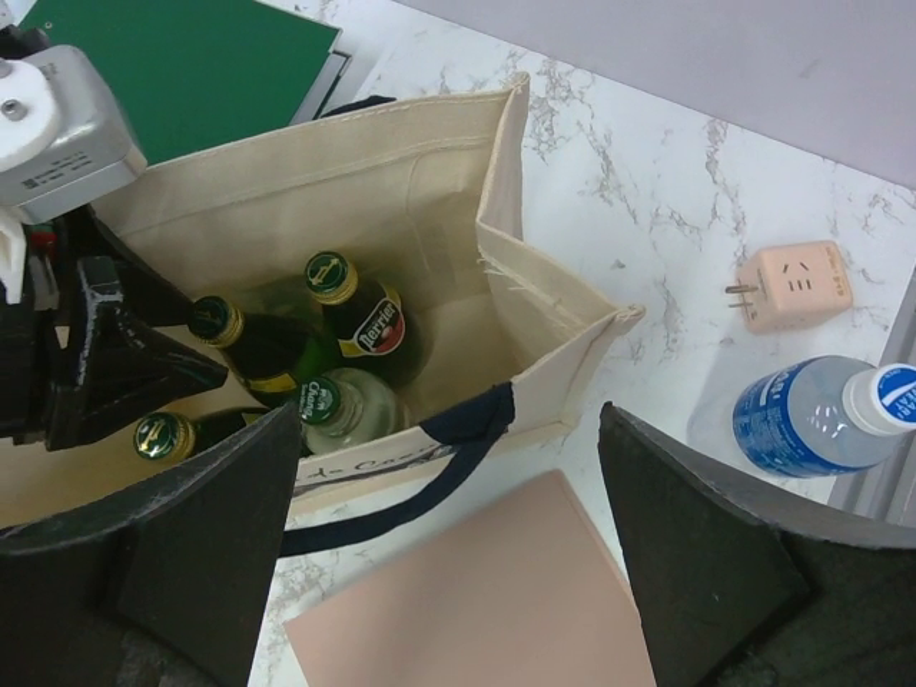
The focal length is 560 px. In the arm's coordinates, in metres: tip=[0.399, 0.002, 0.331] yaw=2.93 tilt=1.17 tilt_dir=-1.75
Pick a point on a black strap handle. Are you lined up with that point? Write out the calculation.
Black strap handle: pixel (478, 421)
Where the gripper would land, going straight down: (466, 459)
Error right in the picture ≈ 0.006 m
Error up in the picture ≈ 0.010 m
Picture right, in the arm's axes = (cos(yaw), sin(yaw)) = (cos(2.93), sin(2.93)) = (-0.978, 0.210)
Picture up, in the arm's axes = (-sin(yaw), cos(yaw)) = (-0.210, -0.978)
Move = error right · picture right + error up · picture up = 0.006 · (-0.978, 0.210) + 0.010 · (-0.210, -0.978) = (-0.008, -0.009) m
New position = tip + move = (0.399, 0.002) + (-0.008, -0.009) = (0.391, -0.007) m
Length of the move = √((-0.008)² + (-0.009)²) = 0.012 m
Lined up (within 0.02 m)? 0.012 < 0.02, so yes
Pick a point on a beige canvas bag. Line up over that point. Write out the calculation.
Beige canvas bag: pixel (408, 186)
Where the gripper would land, going straight down: (466, 459)
Error right in the picture ≈ -0.029 m
Error up in the picture ≈ 0.139 m
Picture right, in the arm's axes = (cos(yaw), sin(yaw)) = (cos(2.93), sin(2.93)) = (-0.978, 0.210)
Picture up, in the arm's axes = (-sin(yaw), cos(yaw)) = (-0.210, -0.978)
Move = error right · picture right + error up · picture up = -0.029 · (-0.978, 0.210) + 0.139 · (-0.210, -0.978) = (-0.001, -0.142) m
New position = tip + move = (0.399, 0.002) + (-0.001, -0.142) = (0.398, -0.140) m
Length of the move = √((-0.001)² + (-0.142)²) = 0.142 m
Lined up to begin with (within 0.02 m)? 0.142 ≥ 0.02, so no
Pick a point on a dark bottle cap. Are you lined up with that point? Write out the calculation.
Dark bottle cap: pixel (332, 279)
Where the gripper would land, going straight down: (466, 459)
Error right in the picture ≈ -0.074 m
Error up in the picture ≈ 0.101 m
Picture right, in the arm's axes = (cos(yaw), sin(yaw)) = (cos(2.93), sin(2.93)) = (-0.978, 0.210)
Picture up, in the arm's axes = (-sin(yaw), cos(yaw)) = (-0.210, -0.978)
Move = error right · picture right + error up · picture up = -0.074 · (-0.978, 0.210) + 0.101 · (-0.210, -0.978) = (0.051, -0.114) m
New position = tip + move = (0.399, 0.002) + (0.051, -0.114) = (0.450, -0.112) m
Length of the move = √(0.051² + (-0.114)²) = 0.125 m
Lined up (within 0.02 m)? 0.125 ≥ 0.02, so no
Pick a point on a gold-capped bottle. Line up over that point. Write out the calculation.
Gold-capped bottle: pixel (377, 332)
Where the gripper would land, going straight down: (466, 459)
Error right in the picture ≈ -0.062 m
Error up in the picture ≈ 0.091 m
Picture right, in the arm's axes = (cos(yaw), sin(yaw)) = (cos(2.93), sin(2.93)) = (-0.978, 0.210)
Picture up, in the arm's axes = (-sin(yaw), cos(yaw)) = (-0.210, -0.978)
Move = error right · picture right + error up · picture up = -0.062 · (-0.978, 0.210) + 0.091 · (-0.210, -0.978) = (0.042, -0.102) m
New position = tip + move = (0.399, 0.002) + (0.042, -0.102) = (0.441, -0.100) m
Length of the move = √(0.042² + (-0.102)²) = 0.110 m
Lined up to begin with (within 0.02 m)? 0.110 ≥ 0.02, so no
